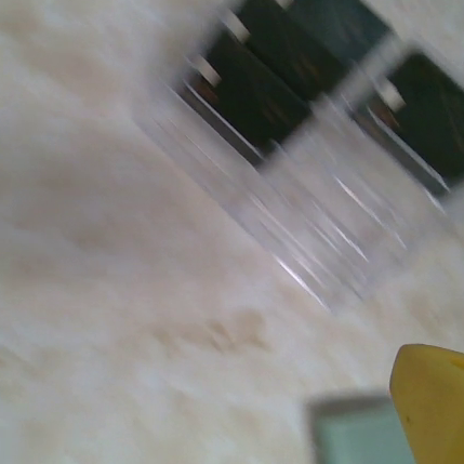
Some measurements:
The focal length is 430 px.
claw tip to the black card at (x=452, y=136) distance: 242 millimetres
